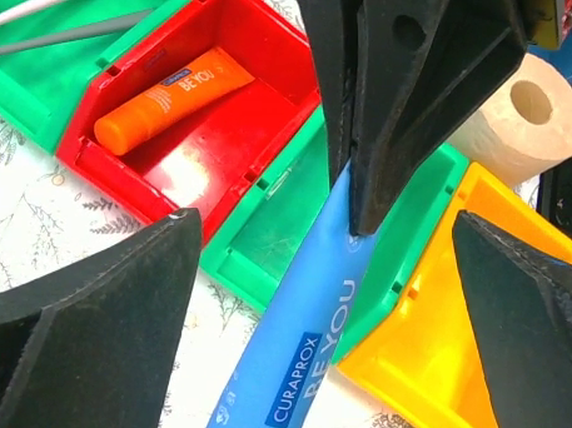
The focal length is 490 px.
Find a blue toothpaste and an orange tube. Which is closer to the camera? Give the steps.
Blue toothpaste: at (284, 363), depth ≈ 15.0 cm
Orange tube: at (214, 75), depth ≈ 40.4 cm
Compare the depths: 15.0 < 40.4
Answer: blue toothpaste
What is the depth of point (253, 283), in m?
0.332
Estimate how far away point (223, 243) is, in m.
0.323
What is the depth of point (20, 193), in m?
0.343
